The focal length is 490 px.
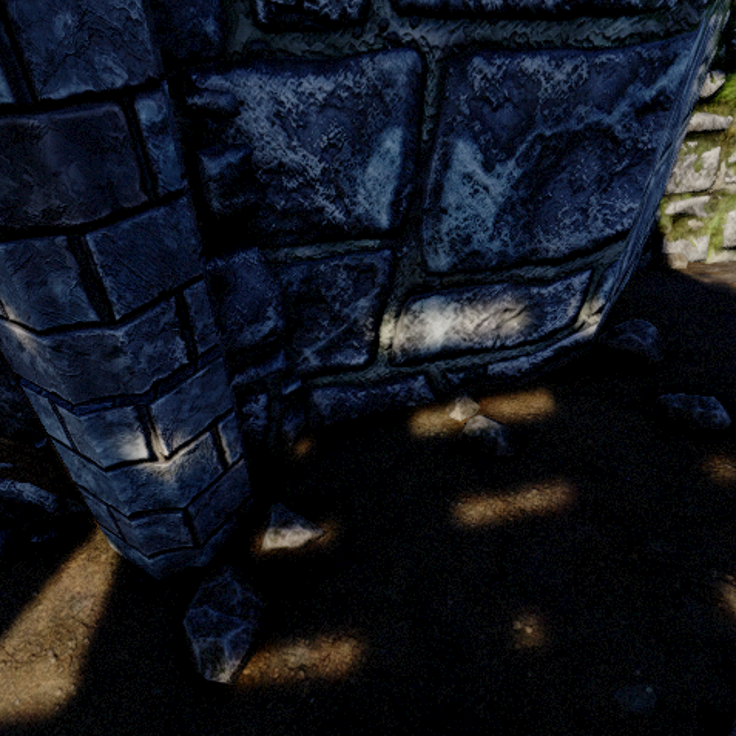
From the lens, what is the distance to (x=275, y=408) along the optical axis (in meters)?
2.23

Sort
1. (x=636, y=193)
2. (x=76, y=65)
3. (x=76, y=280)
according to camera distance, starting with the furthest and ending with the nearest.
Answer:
(x=636, y=193)
(x=76, y=280)
(x=76, y=65)

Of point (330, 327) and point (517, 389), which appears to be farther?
point (517, 389)

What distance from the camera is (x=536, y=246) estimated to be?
2200mm

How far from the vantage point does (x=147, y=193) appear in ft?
4.19

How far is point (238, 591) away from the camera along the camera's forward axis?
168 centimetres

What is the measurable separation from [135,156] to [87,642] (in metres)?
1.73

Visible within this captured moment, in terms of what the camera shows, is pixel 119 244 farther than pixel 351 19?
No

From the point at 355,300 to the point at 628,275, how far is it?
274 cm

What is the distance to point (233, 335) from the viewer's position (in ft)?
6.31

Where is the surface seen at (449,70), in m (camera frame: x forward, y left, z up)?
(1.75, -0.26, 0.96)

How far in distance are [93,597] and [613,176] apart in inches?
109

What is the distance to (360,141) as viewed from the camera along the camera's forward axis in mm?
1790

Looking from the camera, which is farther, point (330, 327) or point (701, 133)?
point (701, 133)

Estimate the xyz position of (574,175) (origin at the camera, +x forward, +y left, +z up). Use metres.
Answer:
(2.07, -0.79, 0.73)

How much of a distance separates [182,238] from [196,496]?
91cm

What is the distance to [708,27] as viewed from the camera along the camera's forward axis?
2.57 metres

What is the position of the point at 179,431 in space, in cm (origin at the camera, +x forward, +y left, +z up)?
(159, 63, -21)

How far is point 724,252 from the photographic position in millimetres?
4969

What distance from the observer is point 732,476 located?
6.71 ft

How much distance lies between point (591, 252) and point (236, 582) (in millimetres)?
2107

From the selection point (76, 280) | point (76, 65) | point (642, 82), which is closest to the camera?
point (76, 65)

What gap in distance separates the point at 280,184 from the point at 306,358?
2.41ft
